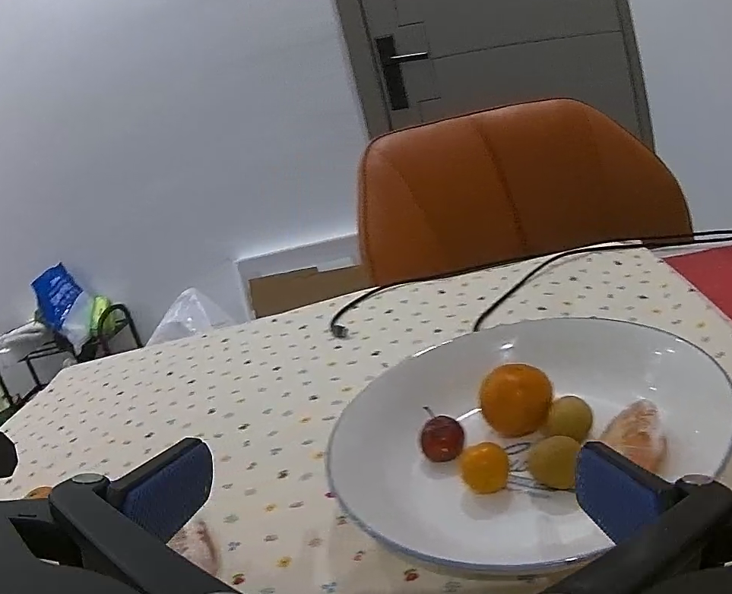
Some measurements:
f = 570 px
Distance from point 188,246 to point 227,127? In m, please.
The distance is about 0.428 m.
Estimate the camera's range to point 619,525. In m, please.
Roughly 0.097 m from the viewpoint.
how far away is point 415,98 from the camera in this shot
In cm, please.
Close to 164.9 cm.
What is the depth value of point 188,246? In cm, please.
187.7 cm from the camera.
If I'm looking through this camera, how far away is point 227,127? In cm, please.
I'd say 173.4 cm.
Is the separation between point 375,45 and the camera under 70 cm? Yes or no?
No
